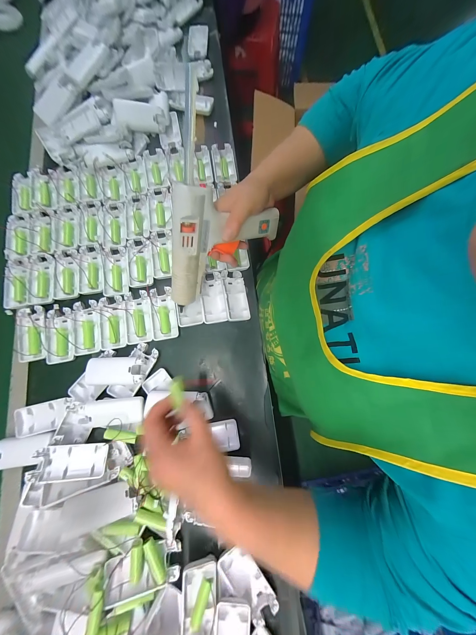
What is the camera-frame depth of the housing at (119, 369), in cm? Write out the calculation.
Edges: (84, 372), (146, 371)
Physical span across the line of sight ≈ 10.3 cm
Span in pixels = √((146 - 84)² + (372 - 371)²) = 62 px
Focal length ≈ 220 px
Distance from the camera = focal length × physical span / span in pixels = 220 × 10.3 / 62 = 36.5 cm
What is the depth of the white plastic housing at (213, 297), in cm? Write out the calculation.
Edges: (210, 272), (217, 323)
Physical span across the line of sight ≈ 9.3 cm
Span in pixels = √((217 - 210)² + (323 - 272)²) = 51 px
Distance from the camera = focal length × physical span / span in pixels = 220 × 9.3 / 51 = 40.1 cm
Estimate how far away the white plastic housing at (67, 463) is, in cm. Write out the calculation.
Edges: (37, 465), (106, 461)
Physical span across the line of sight ≈ 10.0 cm
Span in pixels = √((106 - 37)² + (465 - 461)²) = 69 px
Distance from the camera = focal length × physical span / span in pixels = 220 × 10.0 / 69 = 31.9 cm
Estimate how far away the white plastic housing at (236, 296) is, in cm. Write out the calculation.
Edges: (233, 271), (240, 321)
Physical span across the line of sight ≈ 9.3 cm
Span in pixels = √((240 - 233)² + (321 - 271)²) = 50 px
Distance from the camera = focal length × physical span / span in pixels = 220 × 9.3 / 50 = 40.9 cm
